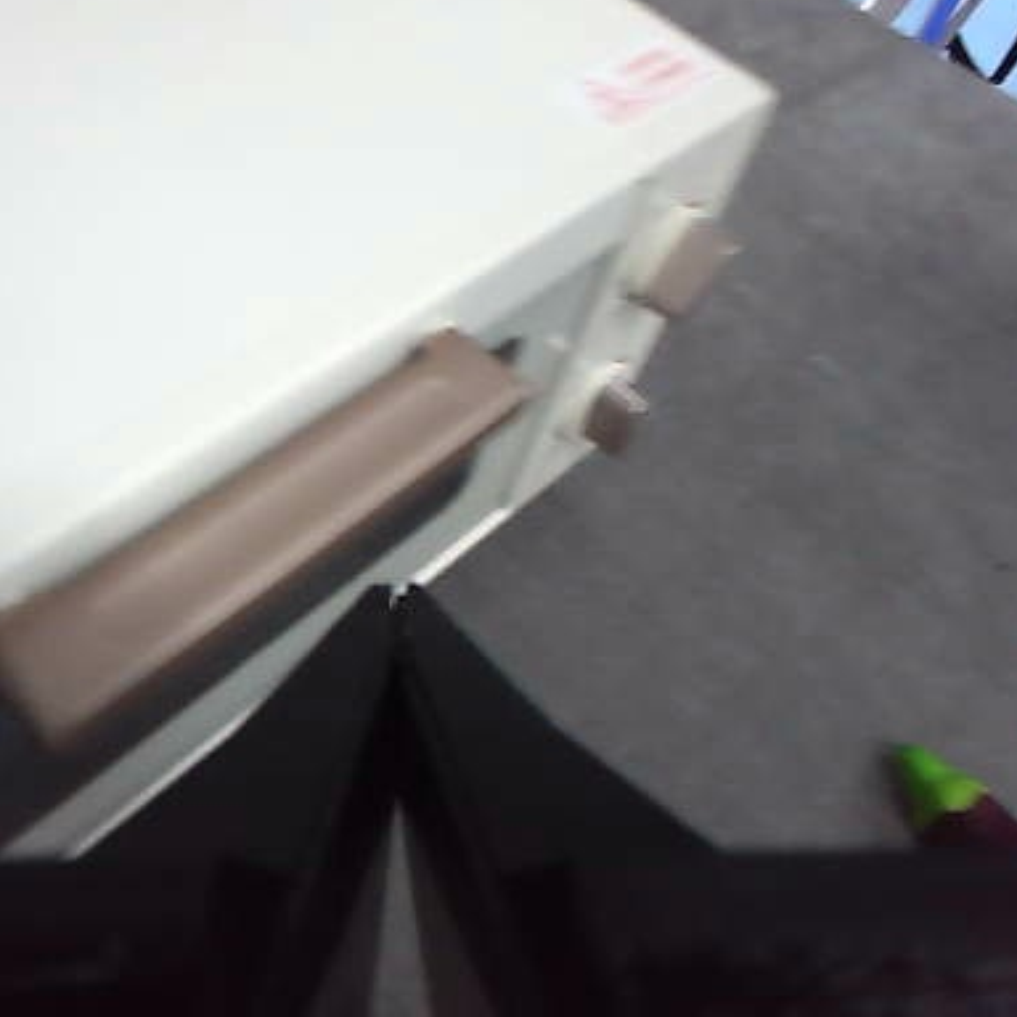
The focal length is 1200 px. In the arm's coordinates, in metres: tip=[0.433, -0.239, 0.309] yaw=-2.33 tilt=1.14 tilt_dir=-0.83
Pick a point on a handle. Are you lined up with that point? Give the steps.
Handle: pixel (75, 647)
Spot straight below the gripper: (320, 956)
Error right in the image ≈ -0.046 m
Error up in the image ≈ 0.054 m
Image right, in the arm's axes = (cos(yaw), sin(yaw)) = (cos(-2.33), sin(-2.33)) = (-0.688, -0.725)
Image up, in the arm's axes = (-sin(yaw), cos(yaw)) = (0.725, -0.688)
Move = error right × image right + error up × image up = -0.046 × (-0.688, -0.725) + 0.054 × (0.725, -0.688) = (0.071, -0.004) m
Target = tip + move = (0.433, -0.239) + (0.071, -0.004) = (0.504, -0.243) m
Distance to move = √(0.071² + (-0.004)²) = 0.071 m
Lined up (within 0.02 m)? 0.071 ≥ 0.02, so no
